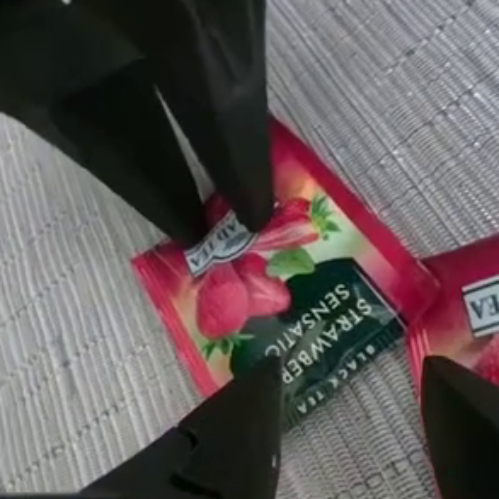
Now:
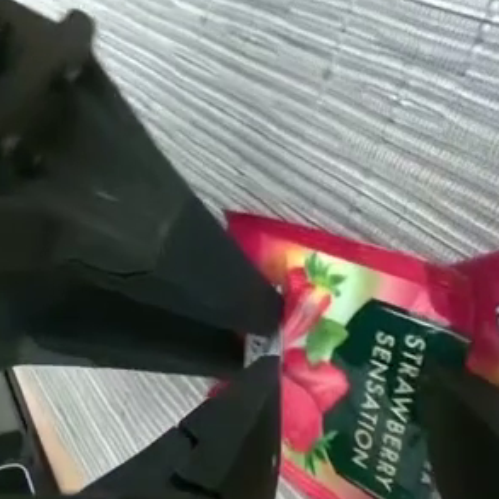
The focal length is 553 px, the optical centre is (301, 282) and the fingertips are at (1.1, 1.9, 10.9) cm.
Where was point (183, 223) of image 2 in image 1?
[252, 98]
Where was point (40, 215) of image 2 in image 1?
[183, 6]
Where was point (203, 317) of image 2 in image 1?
[210, 180]
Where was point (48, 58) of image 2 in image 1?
out of view
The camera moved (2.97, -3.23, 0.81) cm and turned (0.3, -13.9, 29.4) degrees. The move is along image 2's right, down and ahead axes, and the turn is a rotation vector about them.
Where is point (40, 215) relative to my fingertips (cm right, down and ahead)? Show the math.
In image 1: (183, 6)
Lens distortion: small
Corrected for the turn = (183, 6) rotated by (-0.3, 13.9, -29.4) degrees = (201, 79)
Disparity in x = 201 - 40 = 161 px
Pixels from centre = 201 - 301 = -100 px
Depth = (focal length * move right - pixels from centre * move ahead) / disparity = (553 * 2.97 - (-100) * 0.81) / 161 = (1642.41 - (-81)) / 161 = 1723.41 / 161 = 10.7 cm
Right of the camera = (x - centre x) * depth / focal length = (40 - 301) * 10.7 / 553 = -5.1 cm
Down from the camera = (y - centre y) * depth / focal length = (215 - 282) * 10.7 / 553 = -1.3 cm
Offset = (right, down, depth) - fingertips = (-5.1, -1.3, 10.7) - (1.1, 1.9, 10.9) = (-6.2, -3.2, -0.2) cm
Would closing now pinch that exact spot? no
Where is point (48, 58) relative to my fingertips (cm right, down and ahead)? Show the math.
In image 1: out of view, so can't triangulate
Estimated depth: about 11.3 cm
Right of the camera = (x - centre x) * depth / focal length = (48 - 301) * 11.3 / 553 = -5.2 cm
Down from the camera = (y - centre y) * depth / focal length = (58 - 282) * 11.3 / 553 = -4.6 cm
Offset = (right, down, depth) - fingertips = (-5.2, -4.6, 11.3) - (1.1, 1.9, 10.9) = (-6.3, -6.5, 0.4) cm
Would closing now pinch that exact spot? no
